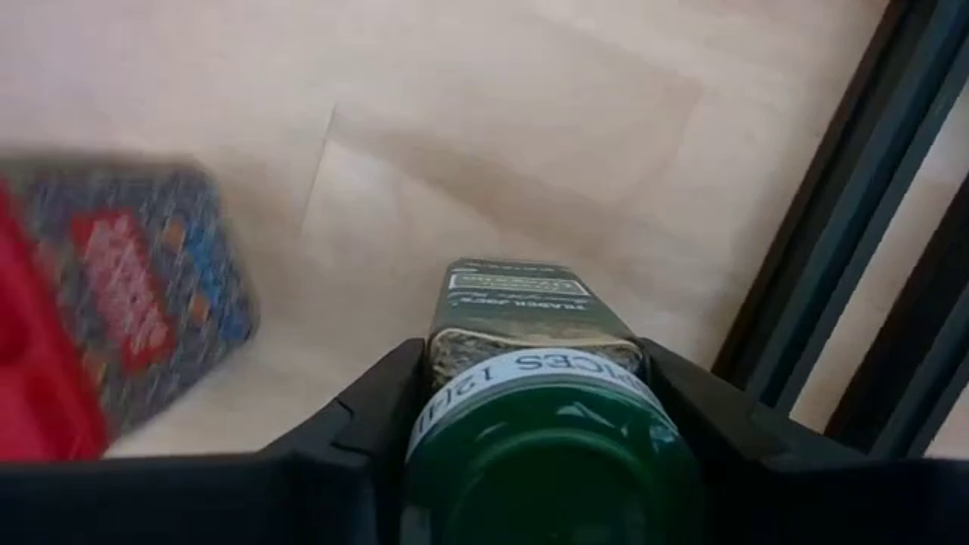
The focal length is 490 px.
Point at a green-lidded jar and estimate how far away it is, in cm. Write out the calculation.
Pixel: (550, 459)
Edge pixels: (409, 446), (686, 446)
Apparent size = 686 - 409 = 277 px
Physical size ≈ 3.8 cm
Distance from the camera = focal length * physical size / apparent size = 490 * 3.8 / 277 = 6.7 cm
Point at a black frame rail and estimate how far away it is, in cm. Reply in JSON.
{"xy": [910, 76], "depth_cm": 14.4}
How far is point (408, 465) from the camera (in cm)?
6.6
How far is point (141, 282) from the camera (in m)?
0.114
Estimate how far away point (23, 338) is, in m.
0.085
